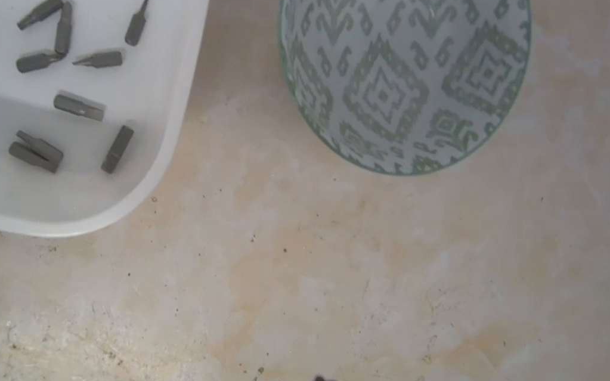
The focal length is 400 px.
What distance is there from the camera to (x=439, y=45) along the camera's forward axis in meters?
0.231

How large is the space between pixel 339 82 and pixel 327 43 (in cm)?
2.1

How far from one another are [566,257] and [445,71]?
148 mm

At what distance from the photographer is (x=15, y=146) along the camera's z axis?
180 mm

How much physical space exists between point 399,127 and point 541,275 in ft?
0.468

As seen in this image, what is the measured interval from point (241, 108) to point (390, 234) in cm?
11.4

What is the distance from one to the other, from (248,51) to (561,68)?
0.196 meters

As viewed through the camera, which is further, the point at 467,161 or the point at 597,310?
the point at 597,310

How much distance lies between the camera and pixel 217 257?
0.746ft

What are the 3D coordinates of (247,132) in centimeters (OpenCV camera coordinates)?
(-3.4, -3.1, 22.3)

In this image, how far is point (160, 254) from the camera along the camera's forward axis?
0.712 feet

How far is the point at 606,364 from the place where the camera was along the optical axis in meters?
0.320

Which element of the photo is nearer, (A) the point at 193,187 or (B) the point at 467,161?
(A) the point at 193,187

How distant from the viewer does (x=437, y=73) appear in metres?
0.232

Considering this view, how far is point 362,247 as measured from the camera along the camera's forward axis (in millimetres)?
254

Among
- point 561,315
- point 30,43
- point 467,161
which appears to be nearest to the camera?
point 30,43

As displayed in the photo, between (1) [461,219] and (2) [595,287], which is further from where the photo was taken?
(2) [595,287]

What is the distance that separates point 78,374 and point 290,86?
18.7 cm

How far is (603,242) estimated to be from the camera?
0.306 metres

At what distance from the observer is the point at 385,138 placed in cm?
22.0

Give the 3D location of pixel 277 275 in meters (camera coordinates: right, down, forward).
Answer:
(-0.018, 0.045, 0.240)

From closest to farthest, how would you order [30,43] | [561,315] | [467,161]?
[30,43]
[467,161]
[561,315]

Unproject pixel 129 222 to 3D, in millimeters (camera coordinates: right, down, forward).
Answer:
(-97, 17, 209)
